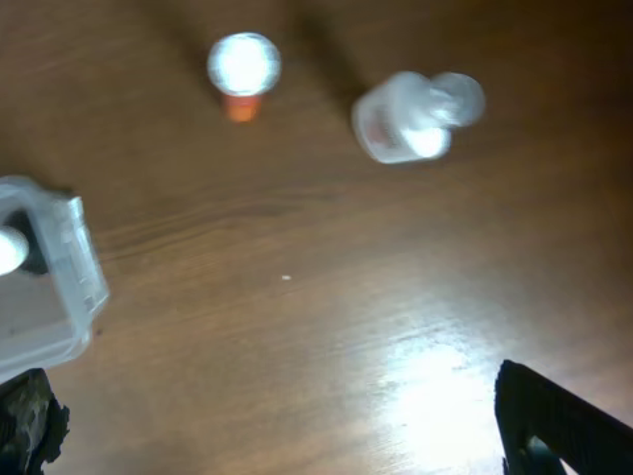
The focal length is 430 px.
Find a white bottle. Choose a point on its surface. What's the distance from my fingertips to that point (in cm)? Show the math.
Where the fingertips would meet: at (256, 393), depth ~ 9.5 cm
White bottle: at (406, 114), depth ~ 28.8 cm
Forward = object depth - fingertip depth = 28.8 - 9.5 = 19.3 cm
Right of the fingertips ~ 10.1 cm
Down from the fingertips ~ -11.7 cm
Straight-line distance = sqrt(forward**2 + right**2 + down**2) = sqrt(19.3**2 + 10.1**2 + (-11.7)**2) = 24.7 cm
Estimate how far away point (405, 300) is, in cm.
41.2
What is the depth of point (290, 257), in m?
0.401
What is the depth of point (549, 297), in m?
0.419
